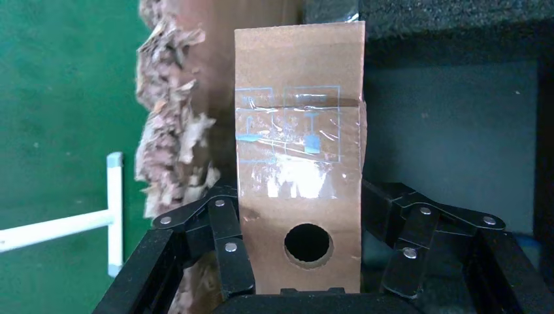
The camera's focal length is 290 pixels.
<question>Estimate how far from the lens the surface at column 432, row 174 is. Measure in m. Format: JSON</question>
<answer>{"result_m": 0.268}</answer>
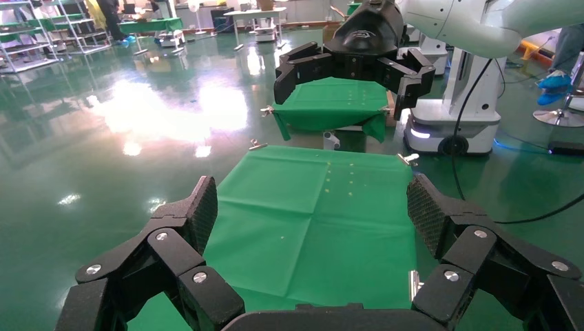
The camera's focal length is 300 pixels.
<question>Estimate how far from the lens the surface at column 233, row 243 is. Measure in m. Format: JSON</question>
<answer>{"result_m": 0.721}</answer>
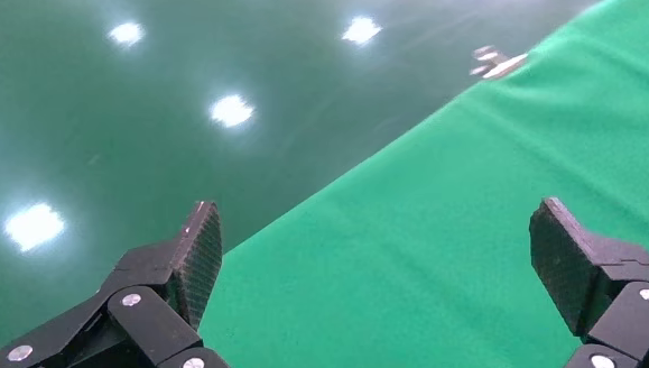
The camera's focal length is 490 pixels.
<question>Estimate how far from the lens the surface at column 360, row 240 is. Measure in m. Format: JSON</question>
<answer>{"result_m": 0.538}</answer>
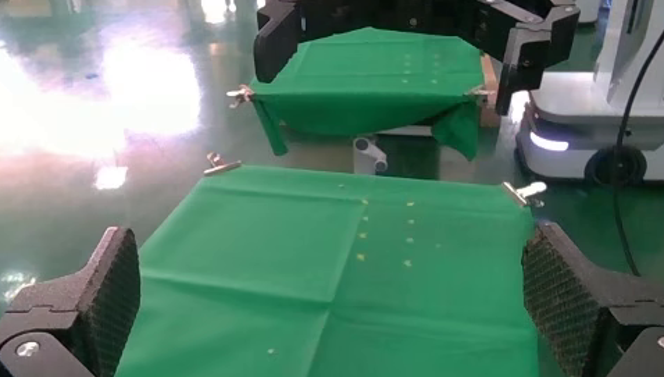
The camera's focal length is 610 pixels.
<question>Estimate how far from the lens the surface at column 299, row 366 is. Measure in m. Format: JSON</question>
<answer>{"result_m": 0.710}</answer>
